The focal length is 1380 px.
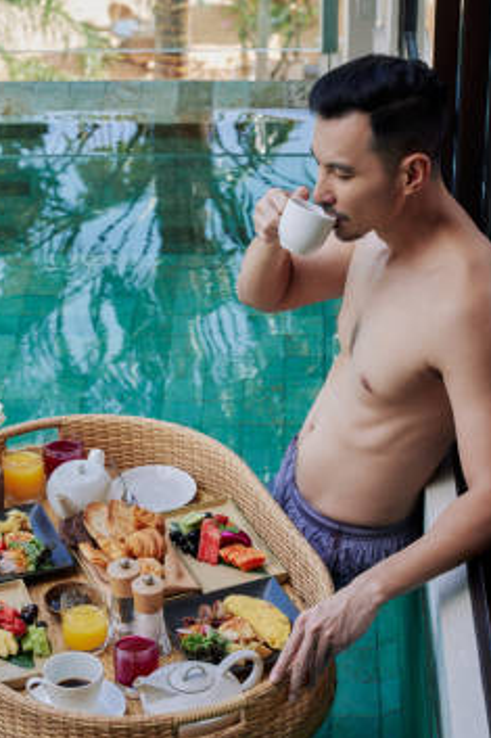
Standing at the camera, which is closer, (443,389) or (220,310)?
(443,389)

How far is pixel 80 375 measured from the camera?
4263 mm

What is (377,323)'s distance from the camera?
2.58 m

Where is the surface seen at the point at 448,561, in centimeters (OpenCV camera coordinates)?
(34, 32, 231)

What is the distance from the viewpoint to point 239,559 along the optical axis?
289 cm

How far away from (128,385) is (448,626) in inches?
81.2

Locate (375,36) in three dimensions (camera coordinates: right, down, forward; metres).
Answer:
(0.55, -1.41, 5.86)

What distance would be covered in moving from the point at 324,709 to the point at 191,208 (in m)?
2.99

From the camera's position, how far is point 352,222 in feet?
7.89

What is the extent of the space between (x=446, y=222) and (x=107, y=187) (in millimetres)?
3207

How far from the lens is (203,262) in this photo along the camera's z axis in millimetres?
4943

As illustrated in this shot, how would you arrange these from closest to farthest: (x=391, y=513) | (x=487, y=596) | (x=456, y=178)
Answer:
(x=487, y=596)
(x=391, y=513)
(x=456, y=178)

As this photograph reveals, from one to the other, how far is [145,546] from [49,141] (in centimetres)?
332

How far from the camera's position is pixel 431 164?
2.38 m

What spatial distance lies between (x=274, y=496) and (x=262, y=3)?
4.26 metres

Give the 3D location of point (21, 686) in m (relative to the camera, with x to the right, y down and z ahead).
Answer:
(-0.42, 0.60, 2.60)

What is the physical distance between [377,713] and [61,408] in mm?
1647

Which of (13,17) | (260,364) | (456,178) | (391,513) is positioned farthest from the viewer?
(13,17)

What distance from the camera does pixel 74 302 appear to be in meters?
4.70

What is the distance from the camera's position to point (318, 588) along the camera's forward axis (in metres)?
2.70

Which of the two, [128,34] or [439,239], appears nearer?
[439,239]

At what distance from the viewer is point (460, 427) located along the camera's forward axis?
232cm
